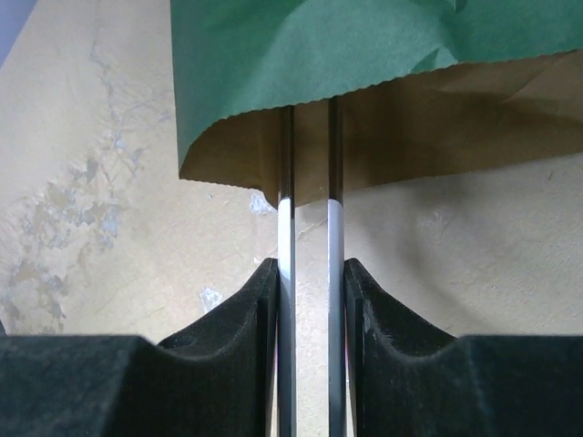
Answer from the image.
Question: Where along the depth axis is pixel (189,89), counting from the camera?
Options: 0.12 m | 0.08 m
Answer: 0.12 m

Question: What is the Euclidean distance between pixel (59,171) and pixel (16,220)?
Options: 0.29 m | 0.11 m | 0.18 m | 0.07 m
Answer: 0.07 m

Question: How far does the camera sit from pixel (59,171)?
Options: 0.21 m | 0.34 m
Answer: 0.34 m

